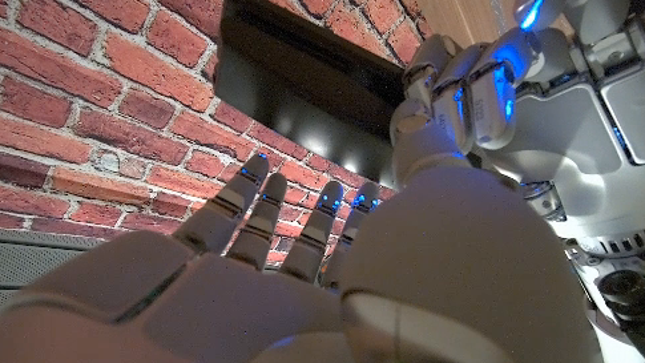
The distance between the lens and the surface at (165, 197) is 70.4 cm.
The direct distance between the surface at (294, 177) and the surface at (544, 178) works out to 69.7 cm.
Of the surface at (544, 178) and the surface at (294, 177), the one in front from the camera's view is the surface at (544, 178).
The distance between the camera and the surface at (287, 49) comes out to 14.5 cm.
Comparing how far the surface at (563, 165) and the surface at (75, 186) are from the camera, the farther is the surface at (75, 186).
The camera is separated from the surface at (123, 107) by 54.1 cm.
